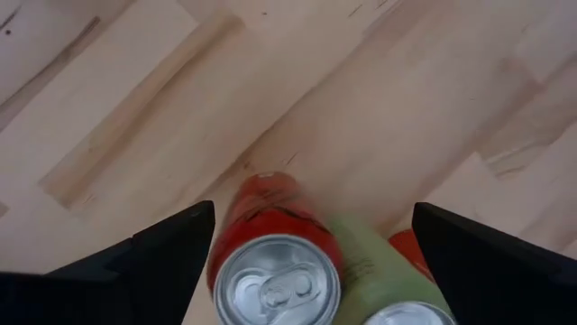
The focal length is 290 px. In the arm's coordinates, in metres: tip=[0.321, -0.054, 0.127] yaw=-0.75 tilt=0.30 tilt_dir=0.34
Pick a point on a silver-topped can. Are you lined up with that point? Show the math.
Silver-topped can: at (277, 285)
Spot straight below the gripper: (295, 191)
Offset right in the image ≈ -0.014 m
Offset up in the image ≈ -0.033 m
Image right, in the arm's axes = (cos(yaw), sin(yaw)) = (cos(-0.75), sin(-0.75)) = (0.732, -0.682)
Image up, in the arm's axes = (-sin(yaw), cos(yaw)) = (0.682, 0.732)
Move = offset right × image right + offset up × image up = -0.014 × (0.732, -0.682) + (-0.033) × (0.682, 0.732) = (-0.033, -0.015) m
New position = tip + move = (0.321, -0.054) + (-0.033, -0.015) = (0.288, -0.069) m
Length of the move = √((-0.033)² + (-0.015)²) = 0.036 m
Lined up (within 0.02 m)? 0.036 ≥ 0.02, so no
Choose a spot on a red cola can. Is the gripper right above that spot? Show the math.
Red cola can: at (275, 258)
Spot straight below the gripper: (295, 191)
Offset right in the image ≈ -0.014 m
Offset up in the image ≈ -0.021 m
Image right, in the arm's axes = (cos(yaw), sin(yaw)) = (cos(-0.75), sin(-0.75)) = (0.732, -0.682)
Image up, in the arm's axes = (-sin(yaw), cos(yaw)) = (0.682, 0.732)
Move = offset right × image right + offset up × image up = -0.014 × (0.732, -0.682) + (-0.021) × (0.682, 0.732) = (-0.025, -0.006) m
New position = tip + move = (0.321, -0.054) + (-0.025, -0.006) = (0.296, -0.060) m
Length of the move = √((-0.025)² + (-0.006)²) = 0.026 m
Lined up (within 0.02 m)? 0.026 ≥ 0.02, so no
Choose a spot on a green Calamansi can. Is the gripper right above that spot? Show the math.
Green Calamansi can: at (391, 296)
Spot straight below the gripper: (295, 191)
Offset right in the image ≈ 0.041 m
Offset up in the image ≈ -0.045 m
Image right, in the arm's axes = (cos(yaw), sin(yaw)) = (cos(-0.75), sin(-0.75)) = (0.732, -0.682)
Image up, in the arm's axes = (-sin(yaw), cos(yaw)) = (0.682, 0.732)
Move = offset right × image right + offset up × image up = 0.041 × (0.732, -0.682) + (-0.045) × (0.682, 0.732) = (-0.001, -0.061) m
New position = tip + move = (0.321, -0.054) + (-0.001, -0.061) = (0.320, -0.115) m
Length of the move = √((-0.001)² + (-0.061)²) = 0.061 m
Lined up (within 0.02 m)? 0.061 ≥ 0.02, so no
